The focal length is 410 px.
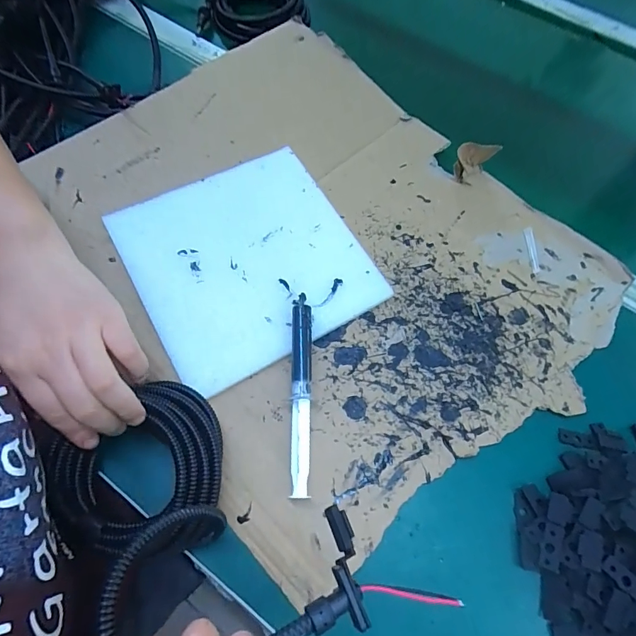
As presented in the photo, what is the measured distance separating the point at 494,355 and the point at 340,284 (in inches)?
5.97

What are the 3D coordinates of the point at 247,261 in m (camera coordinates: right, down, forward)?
(-0.066, -0.053, 0.381)

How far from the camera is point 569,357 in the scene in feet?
1.207

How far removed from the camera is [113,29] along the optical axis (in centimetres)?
61.9

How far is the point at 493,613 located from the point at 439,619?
0.038 meters

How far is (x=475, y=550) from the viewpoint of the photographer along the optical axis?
0.303 m

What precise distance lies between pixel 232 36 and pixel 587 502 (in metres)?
0.770

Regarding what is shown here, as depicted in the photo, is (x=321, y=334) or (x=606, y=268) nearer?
(x=321, y=334)

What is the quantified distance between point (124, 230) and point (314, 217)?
7.11 inches

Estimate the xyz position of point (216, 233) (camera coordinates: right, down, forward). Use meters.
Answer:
(-0.095, -0.080, 0.383)

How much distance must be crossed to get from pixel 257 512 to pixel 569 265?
37.3cm

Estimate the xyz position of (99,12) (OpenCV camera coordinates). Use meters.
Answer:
(-0.335, -0.468, 0.624)

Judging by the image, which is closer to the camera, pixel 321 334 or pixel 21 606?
pixel 21 606

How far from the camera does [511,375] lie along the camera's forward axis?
35.7 cm

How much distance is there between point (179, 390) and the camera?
31.3cm

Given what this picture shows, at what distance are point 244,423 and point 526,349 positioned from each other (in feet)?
0.847

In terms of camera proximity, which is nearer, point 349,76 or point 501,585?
point 501,585

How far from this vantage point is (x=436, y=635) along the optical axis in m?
0.280

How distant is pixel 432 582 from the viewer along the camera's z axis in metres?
0.294

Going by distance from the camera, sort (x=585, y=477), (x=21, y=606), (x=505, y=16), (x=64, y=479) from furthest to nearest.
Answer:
1. (x=505, y=16)
2. (x=585, y=477)
3. (x=64, y=479)
4. (x=21, y=606)

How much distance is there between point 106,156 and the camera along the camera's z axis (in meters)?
0.416

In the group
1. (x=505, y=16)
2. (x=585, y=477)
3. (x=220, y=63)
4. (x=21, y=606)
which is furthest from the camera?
(x=505, y=16)

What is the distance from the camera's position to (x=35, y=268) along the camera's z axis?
0.272 m
